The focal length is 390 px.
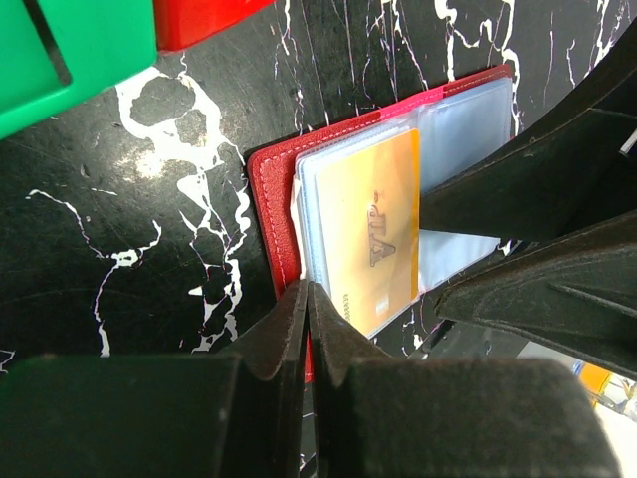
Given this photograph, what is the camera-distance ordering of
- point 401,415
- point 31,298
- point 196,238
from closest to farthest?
point 401,415, point 31,298, point 196,238

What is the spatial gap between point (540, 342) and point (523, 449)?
0.416ft

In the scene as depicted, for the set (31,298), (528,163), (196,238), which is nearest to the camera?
(31,298)

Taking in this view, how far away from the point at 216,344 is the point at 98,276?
4.9 centimetres

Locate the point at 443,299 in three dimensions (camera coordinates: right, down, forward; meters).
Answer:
(0.045, 0.020, 0.134)

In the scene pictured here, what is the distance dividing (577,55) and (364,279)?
0.228m

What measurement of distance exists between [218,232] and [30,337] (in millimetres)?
56

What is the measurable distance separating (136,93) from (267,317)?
65 millimetres

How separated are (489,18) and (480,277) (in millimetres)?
131

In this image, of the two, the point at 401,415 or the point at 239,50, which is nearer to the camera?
the point at 401,415

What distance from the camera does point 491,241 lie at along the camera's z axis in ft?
0.758

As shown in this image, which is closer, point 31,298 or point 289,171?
point 31,298

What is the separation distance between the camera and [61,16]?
49 millimetres

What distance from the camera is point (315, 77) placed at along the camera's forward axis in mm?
129

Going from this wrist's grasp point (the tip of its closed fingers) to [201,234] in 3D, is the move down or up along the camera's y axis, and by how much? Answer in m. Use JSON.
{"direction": "up", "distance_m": 0.021}

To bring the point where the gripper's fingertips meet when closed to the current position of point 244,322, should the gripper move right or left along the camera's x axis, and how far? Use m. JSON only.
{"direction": "left", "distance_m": 0.022}

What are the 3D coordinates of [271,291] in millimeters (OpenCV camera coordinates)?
(-15, 18, 146)

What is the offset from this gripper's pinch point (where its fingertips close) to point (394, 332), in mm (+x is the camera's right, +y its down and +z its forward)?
(47, 31, 64)

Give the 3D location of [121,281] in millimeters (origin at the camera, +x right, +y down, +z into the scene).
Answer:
(-53, 11, 108)

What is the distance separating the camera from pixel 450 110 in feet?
0.575

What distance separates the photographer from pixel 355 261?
0.161 metres

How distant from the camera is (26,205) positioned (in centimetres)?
8.9

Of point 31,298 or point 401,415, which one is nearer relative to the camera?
point 401,415

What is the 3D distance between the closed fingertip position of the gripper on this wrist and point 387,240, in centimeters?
4.5

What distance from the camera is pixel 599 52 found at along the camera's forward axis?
0.281m

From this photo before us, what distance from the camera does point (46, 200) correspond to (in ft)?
0.299

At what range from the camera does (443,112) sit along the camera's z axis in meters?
0.172
